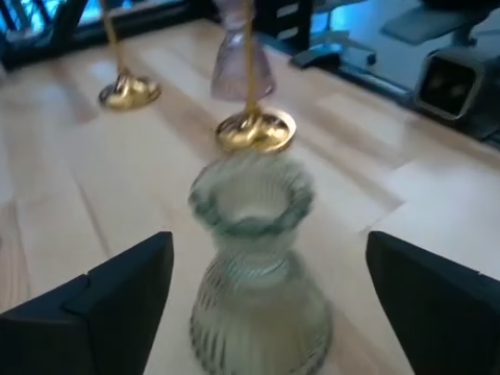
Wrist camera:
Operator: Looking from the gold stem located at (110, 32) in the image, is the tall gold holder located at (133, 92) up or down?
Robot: down
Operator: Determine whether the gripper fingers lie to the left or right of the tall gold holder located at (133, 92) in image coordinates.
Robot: right
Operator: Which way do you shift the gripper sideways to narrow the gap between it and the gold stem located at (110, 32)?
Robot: left
